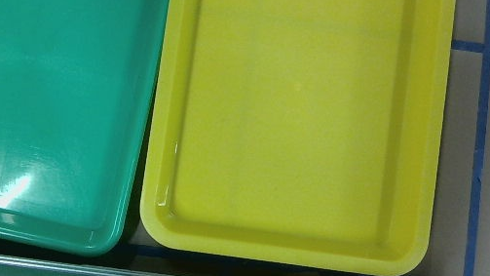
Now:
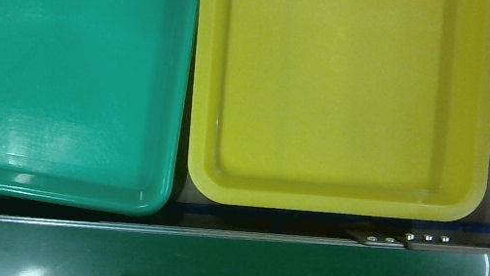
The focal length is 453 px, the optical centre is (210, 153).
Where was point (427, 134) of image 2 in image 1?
[375, 189]
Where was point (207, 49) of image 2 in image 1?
[166, 97]
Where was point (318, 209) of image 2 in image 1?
[264, 258]
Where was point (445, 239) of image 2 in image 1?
out of view
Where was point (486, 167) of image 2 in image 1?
[429, 225]
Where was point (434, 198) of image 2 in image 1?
[379, 253]
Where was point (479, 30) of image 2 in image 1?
[426, 94]
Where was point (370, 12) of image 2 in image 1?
[325, 70]
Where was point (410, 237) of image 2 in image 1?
out of view
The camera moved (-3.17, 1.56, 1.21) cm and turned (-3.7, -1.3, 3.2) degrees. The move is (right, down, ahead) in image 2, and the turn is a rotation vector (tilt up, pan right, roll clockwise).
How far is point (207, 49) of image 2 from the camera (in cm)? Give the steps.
In image 1: (166, 97)
Lens distortion: small
Without the rotation = (166, 97) rotated by (3.7, 1.3, -3.2) degrees = (172, 69)
Disparity in x = 172 - 207 = -35 px
Pixels from centre = 172 - 210 = -38 px
Depth = (focal length · move right - pixels from centre · move ahead) / disparity = (453 · (-3.17) - (-38) · 1.21) / (-35) = (-1436.01 - (-45.98)) / (-35) = -1390.03 / (-35) = 39.7 cm
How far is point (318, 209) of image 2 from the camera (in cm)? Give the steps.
In image 1: (264, 258)
Lens distortion: small
Without the rotation = (264, 258) rotated by (3.7, 1.3, -3.2) degrees = (279, 224)
Disparity in x = 279 - 318 = -39 px
Pixels from centre = 279 - 210 = 69 px
Depth = (focal length · move right - pixels from centre · move ahead) / disparity = (453 · (-3.17) - 69 · 1.21) / (-39) = (-1436.01 - 83.49) / (-39) = -1519.5 / (-39) = 39.0 cm
